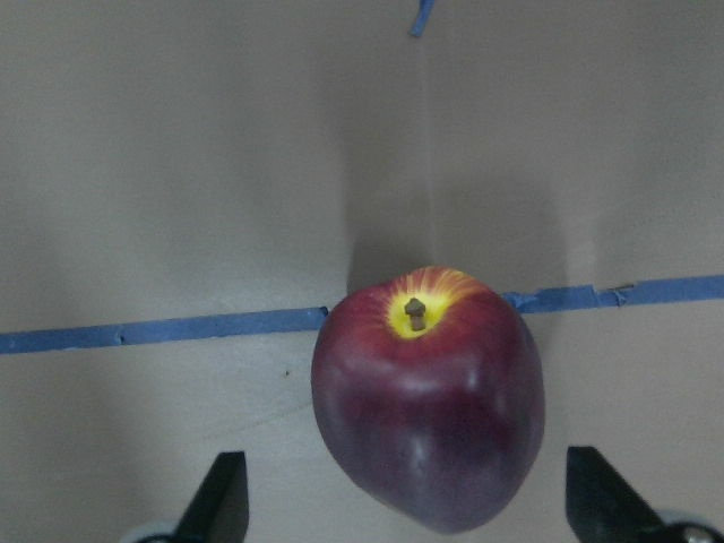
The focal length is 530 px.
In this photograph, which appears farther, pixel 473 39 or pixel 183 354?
pixel 183 354

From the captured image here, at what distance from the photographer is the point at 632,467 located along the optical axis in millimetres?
226

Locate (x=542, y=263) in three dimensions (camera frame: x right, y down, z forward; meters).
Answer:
(0.066, -0.003, 0.196)

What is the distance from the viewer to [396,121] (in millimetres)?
182

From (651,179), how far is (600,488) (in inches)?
4.39

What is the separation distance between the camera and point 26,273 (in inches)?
8.30

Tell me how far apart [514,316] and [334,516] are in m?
0.146

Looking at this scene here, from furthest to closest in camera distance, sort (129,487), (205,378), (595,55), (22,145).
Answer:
(129,487), (205,378), (22,145), (595,55)

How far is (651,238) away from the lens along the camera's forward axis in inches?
7.49

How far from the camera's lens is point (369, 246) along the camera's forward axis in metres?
0.198

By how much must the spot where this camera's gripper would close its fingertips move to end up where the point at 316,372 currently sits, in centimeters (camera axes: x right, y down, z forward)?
(-2.7, -2.7, 0.1)

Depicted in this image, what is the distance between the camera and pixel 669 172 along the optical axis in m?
0.182

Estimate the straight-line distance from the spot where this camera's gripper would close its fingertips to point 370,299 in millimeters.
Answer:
50

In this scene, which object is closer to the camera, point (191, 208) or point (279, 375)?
point (191, 208)

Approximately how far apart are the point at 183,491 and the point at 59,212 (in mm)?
137

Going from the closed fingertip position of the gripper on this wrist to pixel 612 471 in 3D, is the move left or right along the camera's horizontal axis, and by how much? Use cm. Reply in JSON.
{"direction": "right", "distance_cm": 4.9}

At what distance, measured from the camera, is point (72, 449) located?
241 mm

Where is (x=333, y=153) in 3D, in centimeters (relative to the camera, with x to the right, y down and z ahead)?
(-1.1, -4.2, 18.7)

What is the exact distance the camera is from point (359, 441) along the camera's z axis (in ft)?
0.494

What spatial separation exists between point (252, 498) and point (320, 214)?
5.55 inches

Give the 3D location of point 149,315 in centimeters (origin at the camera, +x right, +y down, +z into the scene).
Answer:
(-8.7, 1.8, 21.4)

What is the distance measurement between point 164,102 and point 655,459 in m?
0.243

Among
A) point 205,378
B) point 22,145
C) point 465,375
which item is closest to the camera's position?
point 465,375

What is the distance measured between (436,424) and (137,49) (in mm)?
156

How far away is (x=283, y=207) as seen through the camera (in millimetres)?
195

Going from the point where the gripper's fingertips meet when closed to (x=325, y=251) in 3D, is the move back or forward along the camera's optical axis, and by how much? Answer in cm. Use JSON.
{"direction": "forward", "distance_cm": 4.0}

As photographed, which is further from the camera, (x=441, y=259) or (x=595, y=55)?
(x=441, y=259)
